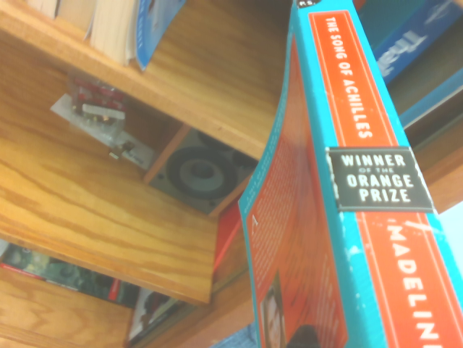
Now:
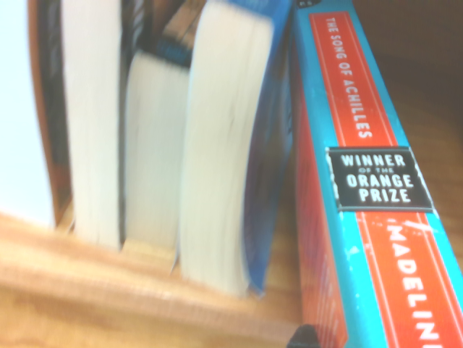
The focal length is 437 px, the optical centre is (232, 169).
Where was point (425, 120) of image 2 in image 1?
[280, 32]
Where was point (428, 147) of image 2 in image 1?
[274, 47]
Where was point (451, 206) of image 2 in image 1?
[272, 81]
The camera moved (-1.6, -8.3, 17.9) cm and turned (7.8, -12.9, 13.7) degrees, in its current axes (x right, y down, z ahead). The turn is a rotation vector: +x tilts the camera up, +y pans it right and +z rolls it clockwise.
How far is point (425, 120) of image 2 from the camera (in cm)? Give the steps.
In image 1: (280, 32)
Lens distortion: small
With the camera's turn undone = (280, 32) rotated by (-7.8, 12.9, -13.7) degrees = (352, 71)
Parallax in x = 352 - 425 = -73 px
Pixels from centre = 352 - 232 = 120 px
Depth = (focal length · move right - pixels from centre · move ahead) / parallax = (437 · (-1.6) - 120 · 17.9) / (-73) = (-699.2 - 2148) / (-73) = -2847.2 / (-73) = 39.0 cm
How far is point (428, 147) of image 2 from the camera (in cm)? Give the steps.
In image 1: (274, 47)
Lens distortion: small
With the camera's turn undone = (274, 47) rotated by (-7.8, 12.9, -13.7) degrees = (350, 87)
Parallax in x = 350 - 428 = -78 px
Pixels from centre = 350 - 232 = 118 px
Depth = (focal length · move right - pixels from centre · move ahead) / parallax = (437 · (-1.6) - 118 · 17.9) / (-78) = (-699.2 - 2112.2) / (-78) = -2811.4 / (-78) = 36.0 cm
